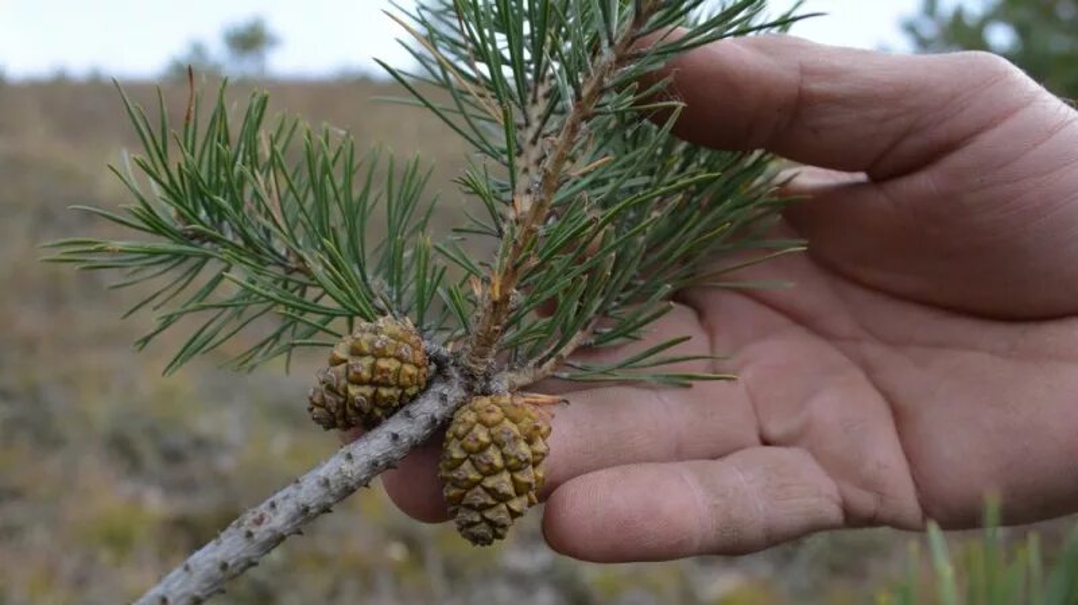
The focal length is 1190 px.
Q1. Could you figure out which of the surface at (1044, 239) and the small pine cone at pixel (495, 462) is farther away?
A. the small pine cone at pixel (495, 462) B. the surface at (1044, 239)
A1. B.

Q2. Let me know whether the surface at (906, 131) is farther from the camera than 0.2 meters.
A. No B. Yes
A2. B.

